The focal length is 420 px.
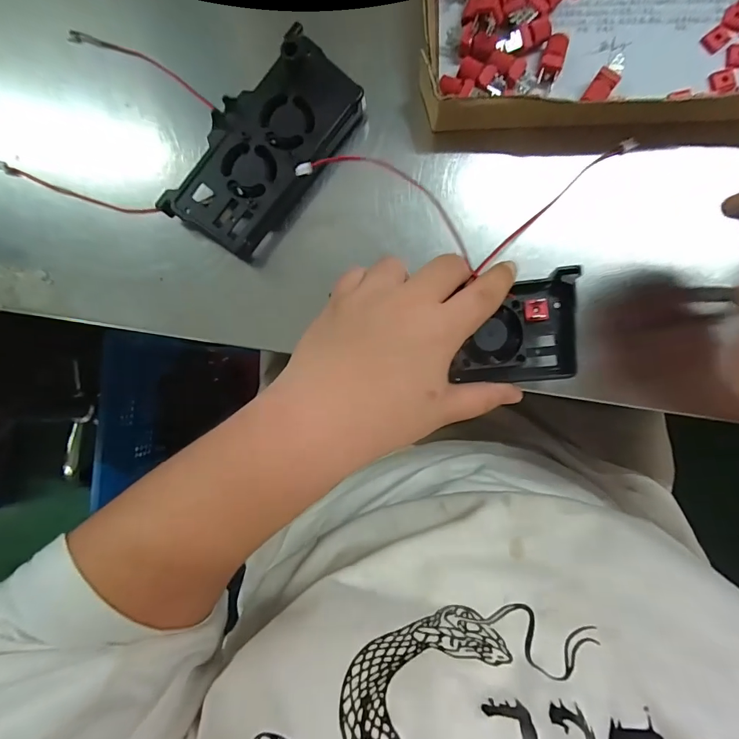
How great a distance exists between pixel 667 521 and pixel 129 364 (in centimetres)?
91.4

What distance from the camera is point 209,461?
9.09 inches

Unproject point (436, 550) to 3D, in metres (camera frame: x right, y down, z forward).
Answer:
(0.044, 0.120, 0.276)

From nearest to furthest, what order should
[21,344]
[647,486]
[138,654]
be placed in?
[138,654]
[647,486]
[21,344]

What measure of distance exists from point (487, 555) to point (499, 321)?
15.1 cm

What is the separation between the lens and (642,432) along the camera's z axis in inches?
17.09

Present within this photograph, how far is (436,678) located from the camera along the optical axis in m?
0.183

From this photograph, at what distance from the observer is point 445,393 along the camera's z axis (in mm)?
227

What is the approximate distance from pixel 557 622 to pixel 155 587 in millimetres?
217

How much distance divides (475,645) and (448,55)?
362mm

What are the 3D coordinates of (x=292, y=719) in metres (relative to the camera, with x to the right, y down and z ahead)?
(-0.032, 0.147, 0.175)

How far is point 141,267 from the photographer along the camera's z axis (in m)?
0.302

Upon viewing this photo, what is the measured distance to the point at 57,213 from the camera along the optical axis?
0.305 m

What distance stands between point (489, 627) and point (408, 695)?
6.8 centimetres

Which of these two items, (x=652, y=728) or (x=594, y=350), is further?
(x=594, y=350)

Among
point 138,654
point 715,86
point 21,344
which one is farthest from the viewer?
point 21,344

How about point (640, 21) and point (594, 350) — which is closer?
point (640, 21)

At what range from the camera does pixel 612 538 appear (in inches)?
10.64

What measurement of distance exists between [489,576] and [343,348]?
0.169 meters

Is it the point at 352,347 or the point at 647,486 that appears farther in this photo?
the point at 647,486

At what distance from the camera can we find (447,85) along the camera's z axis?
274mm

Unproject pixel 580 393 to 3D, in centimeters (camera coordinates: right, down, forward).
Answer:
(22.3, 2.5, 43.9)

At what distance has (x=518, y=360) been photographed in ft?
0.808
